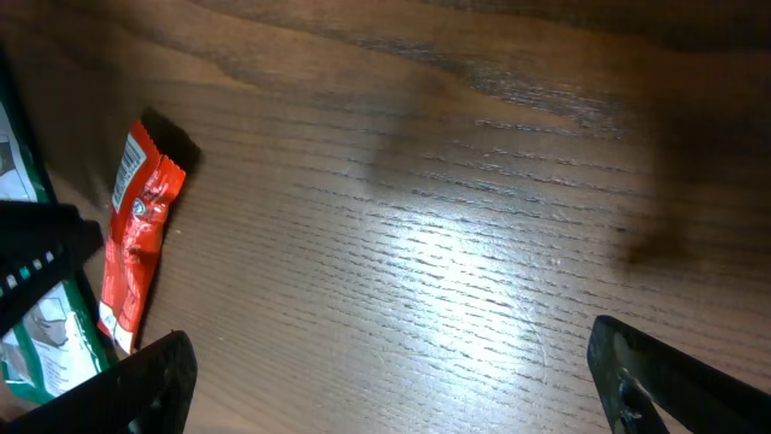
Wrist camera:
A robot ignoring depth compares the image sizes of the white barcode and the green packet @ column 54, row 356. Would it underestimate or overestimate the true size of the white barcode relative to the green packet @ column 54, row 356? Overestimate
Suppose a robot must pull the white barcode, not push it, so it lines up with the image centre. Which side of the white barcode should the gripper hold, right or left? Right
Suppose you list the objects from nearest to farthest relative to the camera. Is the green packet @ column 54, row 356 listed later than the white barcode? Yes
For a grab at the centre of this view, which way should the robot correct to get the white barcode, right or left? Left
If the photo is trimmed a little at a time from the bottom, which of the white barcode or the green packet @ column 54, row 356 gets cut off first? The green packet
